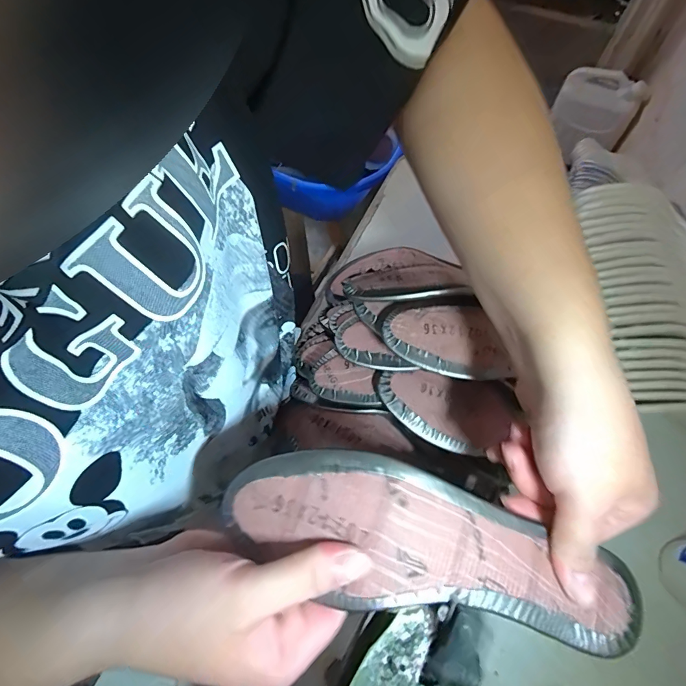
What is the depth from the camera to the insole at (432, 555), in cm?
21.1
